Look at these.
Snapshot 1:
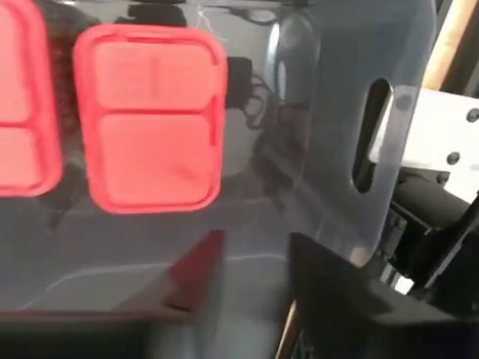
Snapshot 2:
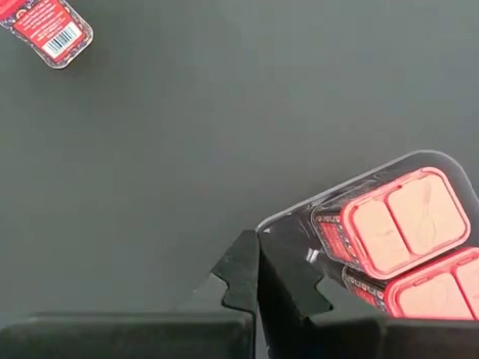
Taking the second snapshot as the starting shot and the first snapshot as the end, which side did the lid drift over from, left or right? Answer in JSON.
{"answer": "right"}
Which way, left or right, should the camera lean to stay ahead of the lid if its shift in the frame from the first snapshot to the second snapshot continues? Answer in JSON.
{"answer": "right"}
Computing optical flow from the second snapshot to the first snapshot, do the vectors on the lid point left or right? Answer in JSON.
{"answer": "left"}
